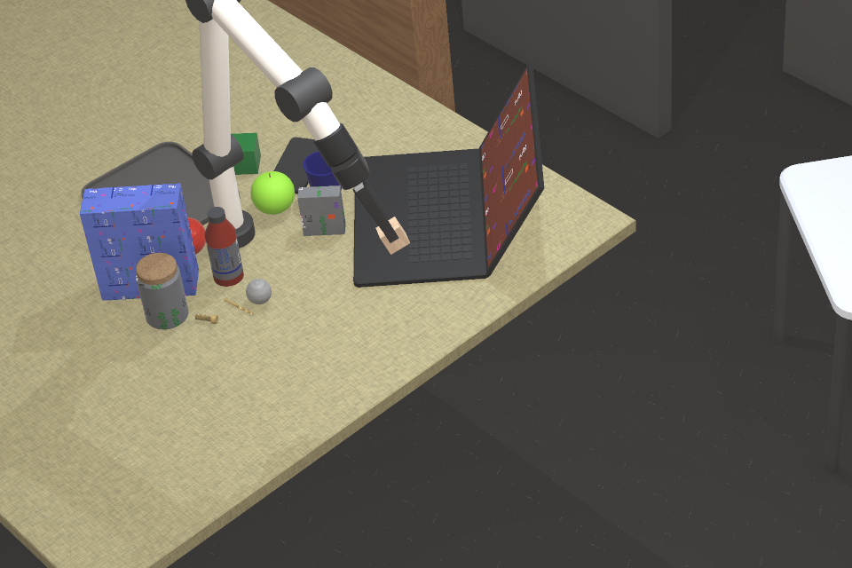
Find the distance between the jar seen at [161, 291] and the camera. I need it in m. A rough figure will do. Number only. 3.4
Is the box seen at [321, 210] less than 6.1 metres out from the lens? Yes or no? yes
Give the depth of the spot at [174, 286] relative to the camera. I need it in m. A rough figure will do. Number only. 3.4
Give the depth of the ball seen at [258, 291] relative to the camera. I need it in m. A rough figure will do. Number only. 3.4
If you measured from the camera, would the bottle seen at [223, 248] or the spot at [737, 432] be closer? bottle seen at [223, 248]
